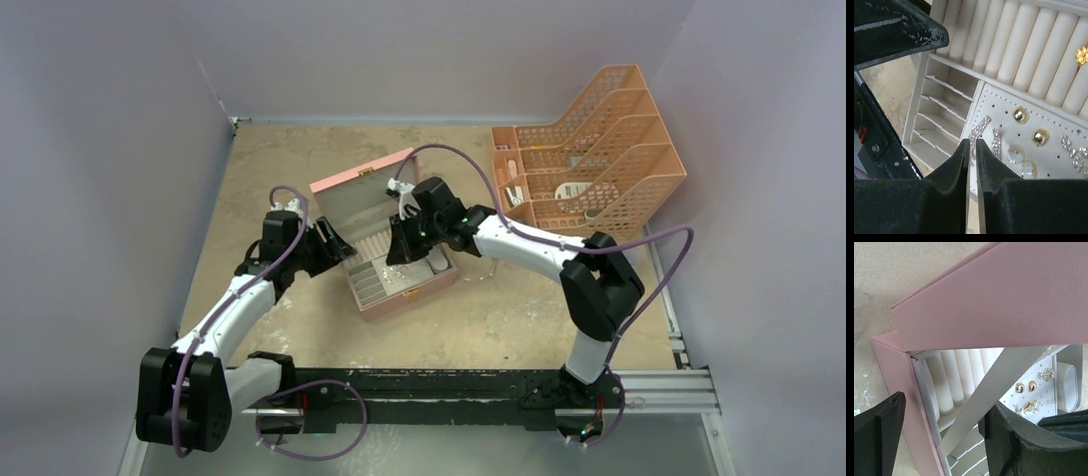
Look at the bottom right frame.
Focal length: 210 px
how far left or right do the fingers have to go to be in line with the grey lid strap near x=998, y=383
Use millimeters.
23 millimetres right
